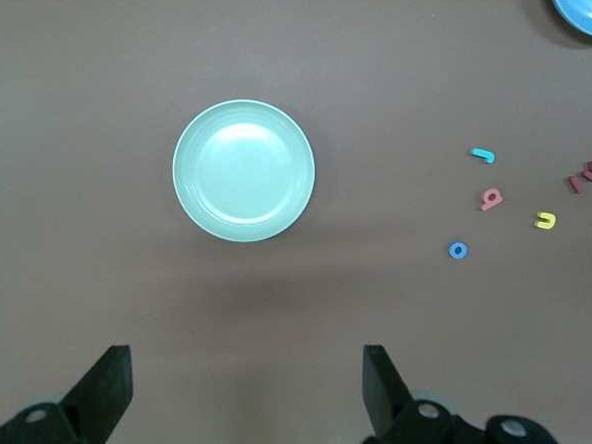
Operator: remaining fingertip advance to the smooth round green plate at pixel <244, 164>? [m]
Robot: 0.409 meters
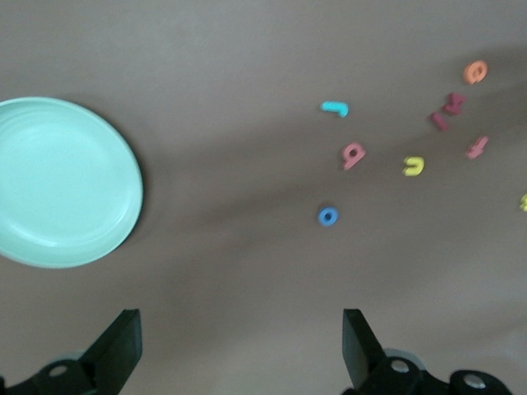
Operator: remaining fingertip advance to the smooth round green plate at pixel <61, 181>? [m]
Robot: 0.242 meters
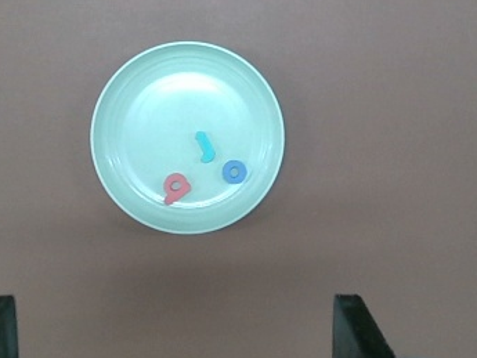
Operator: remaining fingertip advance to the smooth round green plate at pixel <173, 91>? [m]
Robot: 0.408 meters
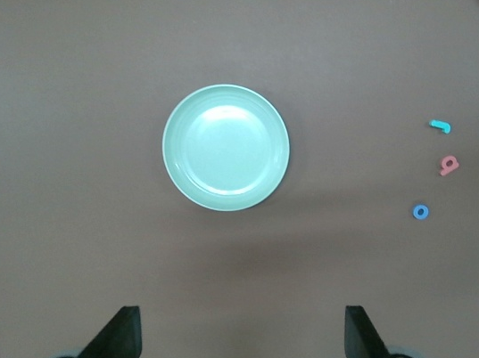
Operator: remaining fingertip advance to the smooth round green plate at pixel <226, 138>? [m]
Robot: 0.402 meters
